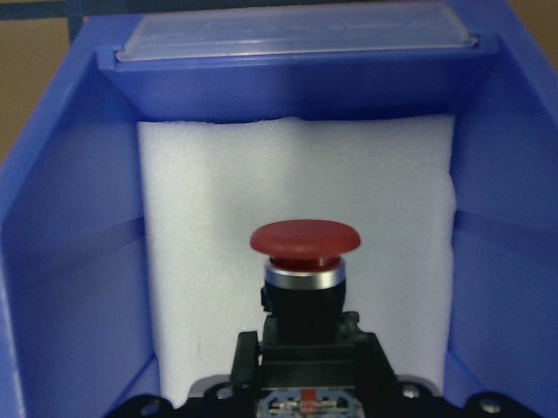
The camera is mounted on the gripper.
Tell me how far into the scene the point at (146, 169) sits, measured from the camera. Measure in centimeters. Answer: 22.4cm
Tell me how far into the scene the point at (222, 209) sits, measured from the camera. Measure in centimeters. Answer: 22.7cm
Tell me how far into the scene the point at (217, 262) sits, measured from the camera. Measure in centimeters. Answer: 23.1cm
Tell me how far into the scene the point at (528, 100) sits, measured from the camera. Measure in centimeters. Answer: 15.3cm
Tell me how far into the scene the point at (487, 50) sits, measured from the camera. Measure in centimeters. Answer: 17.3cm
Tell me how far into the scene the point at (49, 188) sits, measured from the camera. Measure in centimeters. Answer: 14.7cm
